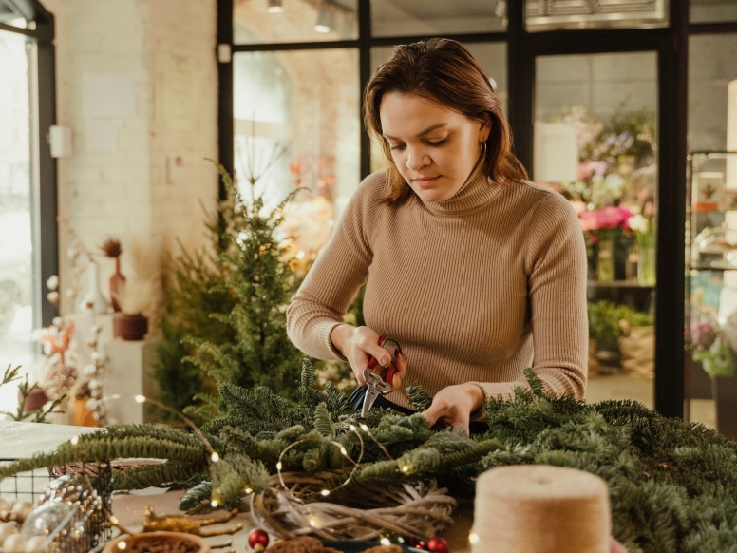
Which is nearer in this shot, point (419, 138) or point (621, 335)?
point (419, 138)

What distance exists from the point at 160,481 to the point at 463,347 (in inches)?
32.8

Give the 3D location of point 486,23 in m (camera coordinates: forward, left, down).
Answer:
(5.38, -0.66, -1.41)

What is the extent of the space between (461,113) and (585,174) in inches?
143

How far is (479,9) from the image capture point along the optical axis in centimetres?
537

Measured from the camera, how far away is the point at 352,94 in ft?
18.4

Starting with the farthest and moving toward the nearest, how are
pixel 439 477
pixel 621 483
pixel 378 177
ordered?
pixel 378 177, pixel 439 477, pixel 621 483

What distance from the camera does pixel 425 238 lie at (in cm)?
216

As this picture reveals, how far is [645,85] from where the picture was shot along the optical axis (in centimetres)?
523

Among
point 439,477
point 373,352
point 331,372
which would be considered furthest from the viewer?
point 331,372

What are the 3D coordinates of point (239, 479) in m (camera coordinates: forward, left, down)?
(1.25, 0.17, 0.26)

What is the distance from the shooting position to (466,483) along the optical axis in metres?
1.43

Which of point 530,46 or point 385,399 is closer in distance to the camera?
point 385,399

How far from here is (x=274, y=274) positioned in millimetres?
4245

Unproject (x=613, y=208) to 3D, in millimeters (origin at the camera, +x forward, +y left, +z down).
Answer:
(5373, -1334, -373)

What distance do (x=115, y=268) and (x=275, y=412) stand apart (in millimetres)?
3586

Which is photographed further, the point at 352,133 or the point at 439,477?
the point at 352,133

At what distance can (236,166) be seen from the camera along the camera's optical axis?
575cm

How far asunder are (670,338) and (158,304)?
9.04ft

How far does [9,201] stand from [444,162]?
3450mm

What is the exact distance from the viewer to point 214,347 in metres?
4.22

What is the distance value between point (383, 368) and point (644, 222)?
3.79 m

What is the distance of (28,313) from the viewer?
4.97 meters
